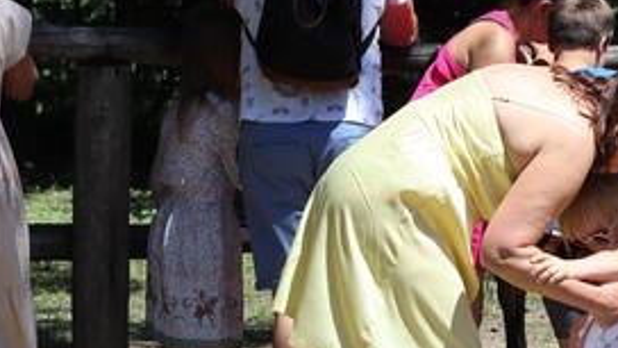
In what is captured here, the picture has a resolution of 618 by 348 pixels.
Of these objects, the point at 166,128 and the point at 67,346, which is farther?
the point at 67,346

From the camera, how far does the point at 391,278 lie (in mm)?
4961

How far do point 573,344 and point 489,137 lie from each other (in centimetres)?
123

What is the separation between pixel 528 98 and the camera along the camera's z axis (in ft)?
16.0

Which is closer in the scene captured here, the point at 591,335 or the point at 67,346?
the point at 591,335

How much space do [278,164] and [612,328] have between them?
138 cm

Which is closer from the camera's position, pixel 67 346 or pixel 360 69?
pixel 360 69

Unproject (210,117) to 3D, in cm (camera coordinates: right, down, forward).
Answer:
(-32, -18, 667)

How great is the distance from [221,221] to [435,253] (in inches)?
72.8

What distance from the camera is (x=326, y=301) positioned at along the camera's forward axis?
5030 millimetres

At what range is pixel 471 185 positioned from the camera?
16.2 feet

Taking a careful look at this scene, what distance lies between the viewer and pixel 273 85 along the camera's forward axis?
635cm

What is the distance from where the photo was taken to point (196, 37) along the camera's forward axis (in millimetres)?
6595

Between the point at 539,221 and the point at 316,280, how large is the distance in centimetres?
60

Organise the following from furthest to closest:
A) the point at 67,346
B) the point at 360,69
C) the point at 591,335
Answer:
1. the point at 67,346
2. the point at 360,69
3. the point at 591,335

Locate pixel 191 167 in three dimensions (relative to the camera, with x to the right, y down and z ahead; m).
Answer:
(-0.38, -0.02, 6.69)

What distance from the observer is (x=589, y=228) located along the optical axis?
520 centimetres

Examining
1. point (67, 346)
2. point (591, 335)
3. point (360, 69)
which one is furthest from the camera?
point (67, 346)

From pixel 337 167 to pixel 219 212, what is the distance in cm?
167

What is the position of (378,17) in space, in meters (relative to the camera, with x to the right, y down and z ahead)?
(0.22, -0.49, 6.44)

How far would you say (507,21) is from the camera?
640 cm

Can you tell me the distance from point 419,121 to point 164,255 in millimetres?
1900

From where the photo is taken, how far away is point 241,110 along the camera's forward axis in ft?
21.1
